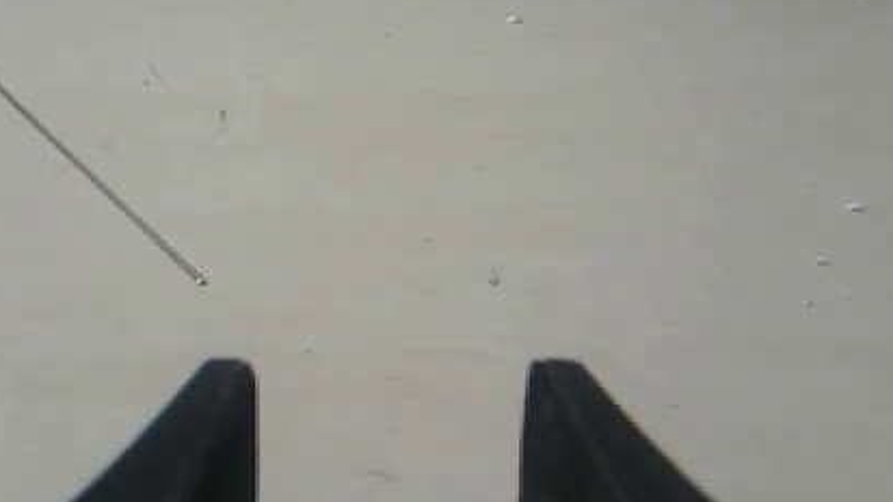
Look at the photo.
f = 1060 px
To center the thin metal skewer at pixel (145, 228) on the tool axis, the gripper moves 103 millimetres left and 115 millimetres down.
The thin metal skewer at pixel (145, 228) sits 347 millimetres from the gripper's fingertips.
